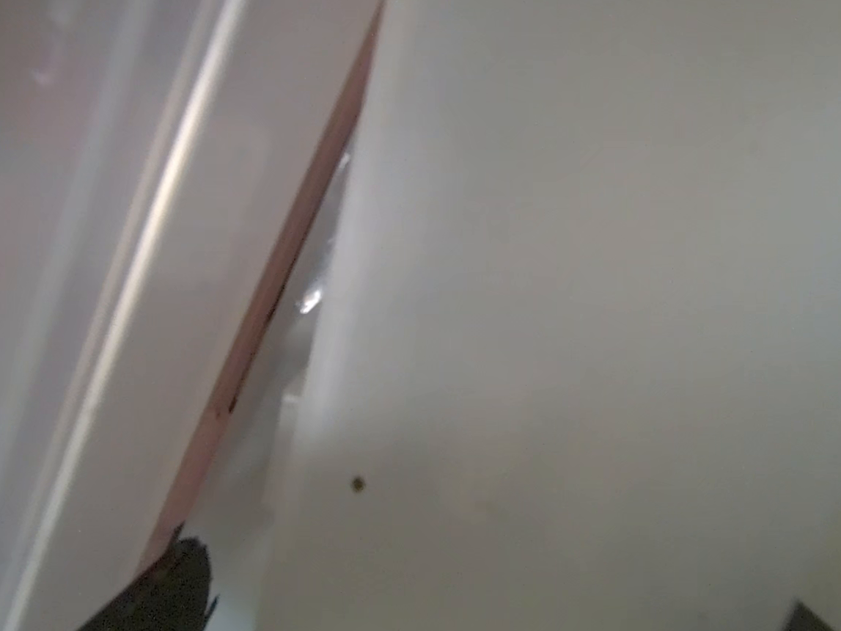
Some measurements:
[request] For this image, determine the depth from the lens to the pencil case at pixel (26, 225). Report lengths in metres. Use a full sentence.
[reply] The range from the camera to the pencil case at pixel (26, 225) is 0.072 meters.
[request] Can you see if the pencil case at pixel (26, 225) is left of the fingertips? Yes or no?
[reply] yes
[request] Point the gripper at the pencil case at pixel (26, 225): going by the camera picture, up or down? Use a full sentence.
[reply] For pointing at the pencil case at pixel (26, 225), the required shift in the wrist image is up.
